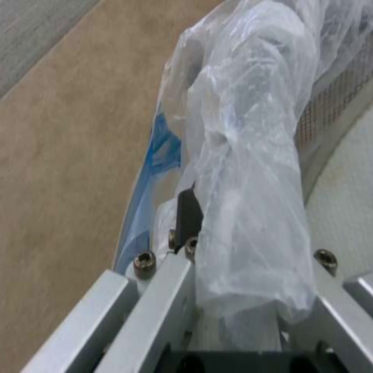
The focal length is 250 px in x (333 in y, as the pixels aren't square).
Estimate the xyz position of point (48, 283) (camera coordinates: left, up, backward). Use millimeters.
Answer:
(247, -131, -460)

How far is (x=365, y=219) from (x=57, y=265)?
1.597ft

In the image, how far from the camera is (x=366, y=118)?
146 millimetres

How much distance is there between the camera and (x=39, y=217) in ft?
1.69

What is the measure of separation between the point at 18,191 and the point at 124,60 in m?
0.42

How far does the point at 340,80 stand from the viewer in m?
0.15

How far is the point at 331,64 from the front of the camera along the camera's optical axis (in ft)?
0.48

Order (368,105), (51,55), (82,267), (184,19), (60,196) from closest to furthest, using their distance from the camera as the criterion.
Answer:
(368,105) < (82,267) < (60,196) < (51,55) < (184,19)

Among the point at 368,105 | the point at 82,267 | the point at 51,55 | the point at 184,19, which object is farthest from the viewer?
the point at 184,19

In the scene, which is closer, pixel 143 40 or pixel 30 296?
pixel 30 296

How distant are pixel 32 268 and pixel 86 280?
0.330ft

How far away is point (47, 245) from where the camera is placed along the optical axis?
0.49 meters

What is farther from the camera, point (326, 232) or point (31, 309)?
point (31, 309)

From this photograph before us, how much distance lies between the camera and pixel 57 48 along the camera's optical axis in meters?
0.78

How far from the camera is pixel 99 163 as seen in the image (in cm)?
59.2

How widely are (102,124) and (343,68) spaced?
0.59 m

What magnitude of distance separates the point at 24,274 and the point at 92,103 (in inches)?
14.25

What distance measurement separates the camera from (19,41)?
2.548ft

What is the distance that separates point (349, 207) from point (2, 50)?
0.93 metres

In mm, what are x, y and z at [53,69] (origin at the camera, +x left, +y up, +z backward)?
(378, 250, -729)

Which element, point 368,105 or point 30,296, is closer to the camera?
point 368,105

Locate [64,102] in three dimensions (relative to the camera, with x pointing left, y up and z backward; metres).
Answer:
(0.318, 0.166, -0.673)

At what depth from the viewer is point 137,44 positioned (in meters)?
0.83
